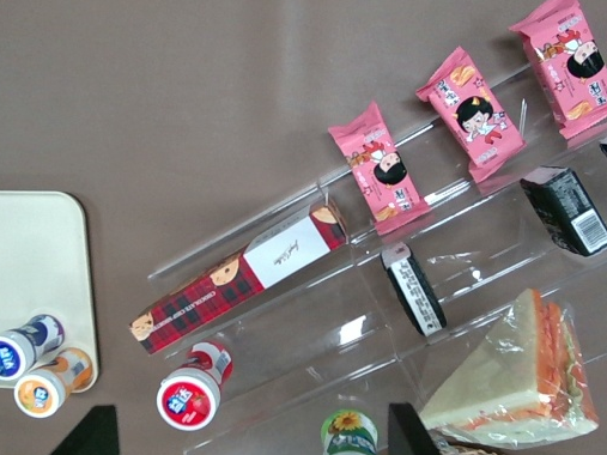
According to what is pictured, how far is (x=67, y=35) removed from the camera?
0.53 meters

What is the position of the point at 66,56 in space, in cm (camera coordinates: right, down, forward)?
(-27.8, -20.0, 53.7)

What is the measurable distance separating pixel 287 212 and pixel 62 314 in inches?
12.86

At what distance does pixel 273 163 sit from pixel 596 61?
1.078ft

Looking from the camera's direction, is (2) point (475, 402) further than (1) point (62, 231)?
No

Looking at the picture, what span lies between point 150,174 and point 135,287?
145 mm

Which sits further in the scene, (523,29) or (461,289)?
(461,289)

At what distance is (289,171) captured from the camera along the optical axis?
1.762 feet

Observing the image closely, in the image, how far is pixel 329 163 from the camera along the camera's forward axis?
532mm

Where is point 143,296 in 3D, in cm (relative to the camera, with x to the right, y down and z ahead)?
(-20.4, 8.8, 57.4)

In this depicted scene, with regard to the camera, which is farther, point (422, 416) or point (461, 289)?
point (461, 289)

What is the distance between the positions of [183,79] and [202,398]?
0.35 meters

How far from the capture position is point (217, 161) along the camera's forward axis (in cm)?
54.2

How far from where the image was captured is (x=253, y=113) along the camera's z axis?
0.53 meters

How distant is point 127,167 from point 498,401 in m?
0.46

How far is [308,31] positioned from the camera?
1.685ft

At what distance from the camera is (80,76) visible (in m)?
0.54

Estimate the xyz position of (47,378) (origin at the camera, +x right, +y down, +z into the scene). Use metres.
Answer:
(-0.297, 0.176, 0.512)

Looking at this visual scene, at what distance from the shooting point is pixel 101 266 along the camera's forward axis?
572 mm

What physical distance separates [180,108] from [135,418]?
1.347ft

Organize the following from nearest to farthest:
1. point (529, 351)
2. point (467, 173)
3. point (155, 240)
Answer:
1. point (529, 351)
2. point (467, 173)
3. point (155, 240)

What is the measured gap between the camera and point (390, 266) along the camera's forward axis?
399mm

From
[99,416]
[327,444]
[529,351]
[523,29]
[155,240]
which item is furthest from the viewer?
[155,240]
